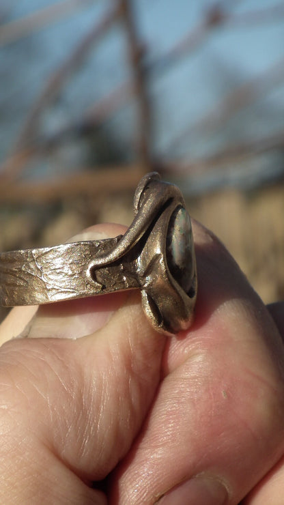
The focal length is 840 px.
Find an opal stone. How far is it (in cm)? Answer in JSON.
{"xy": [180, 248], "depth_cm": 12.8}
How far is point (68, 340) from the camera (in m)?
0.13
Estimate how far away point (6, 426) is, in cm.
12.1
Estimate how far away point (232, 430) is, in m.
0.13
